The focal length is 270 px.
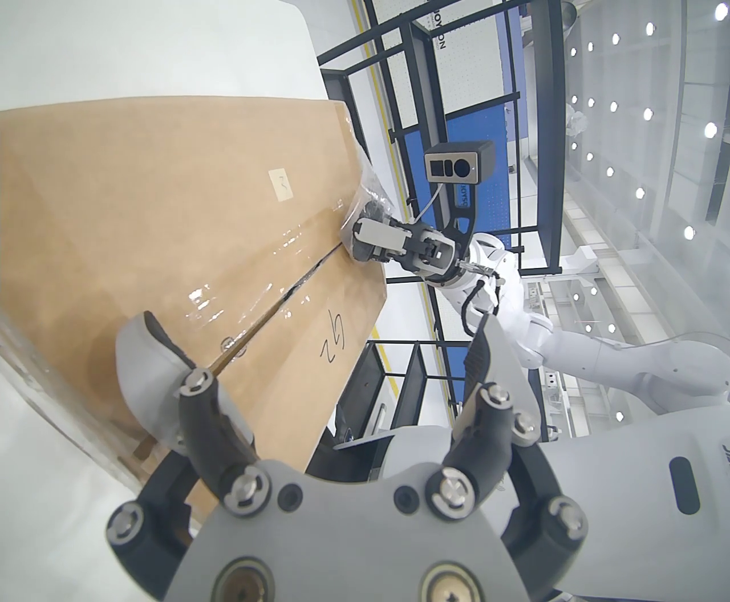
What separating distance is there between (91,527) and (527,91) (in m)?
3.359

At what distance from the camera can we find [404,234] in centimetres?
29.1

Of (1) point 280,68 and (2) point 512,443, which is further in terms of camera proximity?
(1) point 280,68

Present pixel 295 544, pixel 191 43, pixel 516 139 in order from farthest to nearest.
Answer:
pixel 516 139 → pixel 191 43 → pixel 295 544

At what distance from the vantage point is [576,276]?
431.5 centimetres

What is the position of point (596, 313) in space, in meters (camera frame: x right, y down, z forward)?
(3.806, 0.118, 4.021)

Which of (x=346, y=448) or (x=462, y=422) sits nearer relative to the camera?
(x=462, y=422)

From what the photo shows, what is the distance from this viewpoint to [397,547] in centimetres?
4.7

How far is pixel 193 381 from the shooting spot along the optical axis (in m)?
0.078

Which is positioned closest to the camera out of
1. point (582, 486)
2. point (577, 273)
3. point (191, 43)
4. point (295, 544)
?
point (295, 544)

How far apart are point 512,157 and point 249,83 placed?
9.545 ft

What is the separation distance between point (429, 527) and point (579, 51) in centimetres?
673.8

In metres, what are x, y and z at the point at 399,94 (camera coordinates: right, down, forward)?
(0.481, -2.015, 2.519)

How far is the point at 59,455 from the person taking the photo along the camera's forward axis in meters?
0.180

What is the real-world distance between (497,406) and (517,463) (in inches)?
0.71

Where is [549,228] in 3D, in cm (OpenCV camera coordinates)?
(64.7, -25.1, 85.5)

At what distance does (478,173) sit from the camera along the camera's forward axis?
0.853ft

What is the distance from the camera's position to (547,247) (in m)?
0.898

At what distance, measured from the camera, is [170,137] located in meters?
0.119

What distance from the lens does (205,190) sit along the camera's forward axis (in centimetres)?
13.8

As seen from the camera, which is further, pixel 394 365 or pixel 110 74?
pixel 394 365

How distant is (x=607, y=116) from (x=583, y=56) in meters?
1.040

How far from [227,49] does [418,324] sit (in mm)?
3042
